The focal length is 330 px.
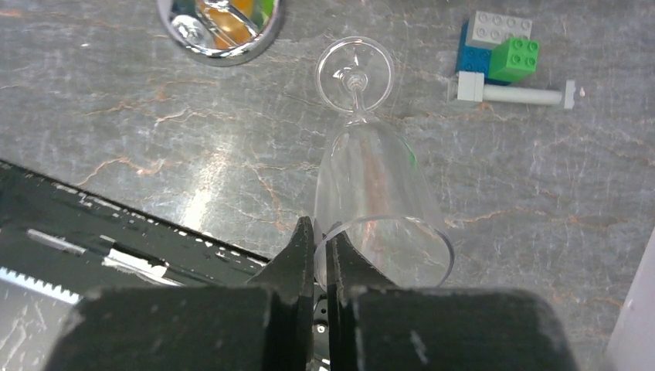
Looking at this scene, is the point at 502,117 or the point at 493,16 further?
the point at 502,117

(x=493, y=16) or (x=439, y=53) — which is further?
(x=439, y=53)

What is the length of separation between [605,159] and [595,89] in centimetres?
8.8

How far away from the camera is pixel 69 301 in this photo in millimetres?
394

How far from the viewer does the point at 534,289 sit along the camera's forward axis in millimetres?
413

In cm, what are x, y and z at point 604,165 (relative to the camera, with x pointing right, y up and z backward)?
(34.6, 2.7, -41.0)

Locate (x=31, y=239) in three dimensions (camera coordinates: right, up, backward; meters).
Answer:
(-0.347, -0.063, -0.390)

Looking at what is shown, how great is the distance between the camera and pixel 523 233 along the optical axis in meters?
0.410

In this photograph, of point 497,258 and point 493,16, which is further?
point 497,258

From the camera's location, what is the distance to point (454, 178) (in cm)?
40.5

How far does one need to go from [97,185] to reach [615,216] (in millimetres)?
635

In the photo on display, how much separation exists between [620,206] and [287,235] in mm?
415

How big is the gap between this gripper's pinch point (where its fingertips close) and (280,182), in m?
0.256

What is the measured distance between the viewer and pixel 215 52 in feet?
1.241

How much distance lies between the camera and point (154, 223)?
39.6 cm

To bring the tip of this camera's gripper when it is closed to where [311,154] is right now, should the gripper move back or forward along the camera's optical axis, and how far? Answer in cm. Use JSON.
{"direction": "forward", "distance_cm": 25.1}

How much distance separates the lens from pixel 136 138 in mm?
394

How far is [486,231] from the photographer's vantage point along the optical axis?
16.08 inches

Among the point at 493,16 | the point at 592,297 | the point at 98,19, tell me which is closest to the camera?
the point at 493,16

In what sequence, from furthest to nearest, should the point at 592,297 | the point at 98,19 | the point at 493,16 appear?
the point at 592,297 > the point at 98,19 > the point at 493,16

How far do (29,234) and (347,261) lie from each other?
0.463 meters

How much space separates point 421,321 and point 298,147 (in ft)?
1.227

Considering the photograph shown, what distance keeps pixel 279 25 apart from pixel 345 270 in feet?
1.231

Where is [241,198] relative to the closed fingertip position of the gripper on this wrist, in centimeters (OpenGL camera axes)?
(-9.9, 0.3, -24.9)

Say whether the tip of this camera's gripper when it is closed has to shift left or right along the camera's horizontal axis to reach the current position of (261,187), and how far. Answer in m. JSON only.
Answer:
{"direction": "left", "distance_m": 0.075}

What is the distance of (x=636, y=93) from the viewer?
0.409 meters

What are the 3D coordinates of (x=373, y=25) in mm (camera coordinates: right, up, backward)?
(57, 193, -397)
